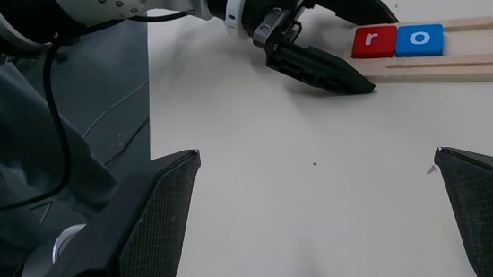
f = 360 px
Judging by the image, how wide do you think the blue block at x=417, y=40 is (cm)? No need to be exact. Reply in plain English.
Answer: 3 centimetres, roughly.
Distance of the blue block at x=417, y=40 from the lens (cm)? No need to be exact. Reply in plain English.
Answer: About 26 centimetres.
